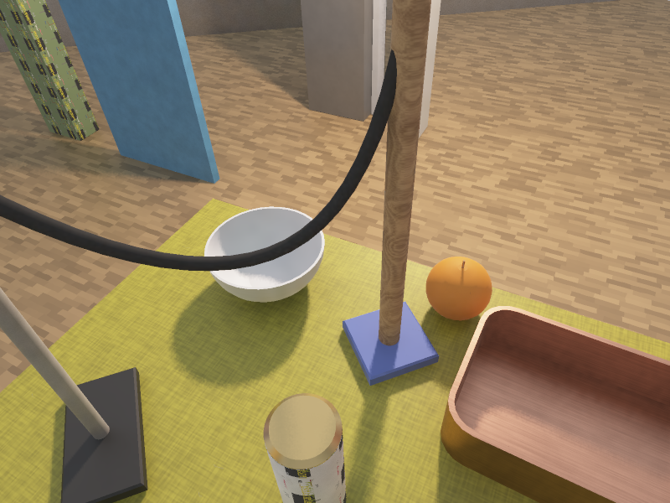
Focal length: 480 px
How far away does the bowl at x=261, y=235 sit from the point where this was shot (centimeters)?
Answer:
63 centimetres
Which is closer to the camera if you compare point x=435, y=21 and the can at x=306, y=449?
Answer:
The can at x=306, y=449
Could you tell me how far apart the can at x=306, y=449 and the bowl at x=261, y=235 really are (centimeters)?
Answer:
36 centimetres
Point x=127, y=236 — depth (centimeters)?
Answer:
197 centimetres
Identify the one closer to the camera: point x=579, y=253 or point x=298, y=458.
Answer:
Point x=298, y=458
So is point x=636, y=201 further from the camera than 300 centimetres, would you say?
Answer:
No
